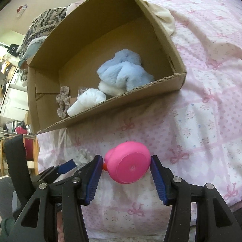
**Question:** camera to the pink rubber toy at <127, 164> distance pls
**Answer:** Around 0.103 meters

**Question:** Is the pink rubber toy at <127, 164> more than 0.02 meters in width? (yes/no)
**Answer:** Yes

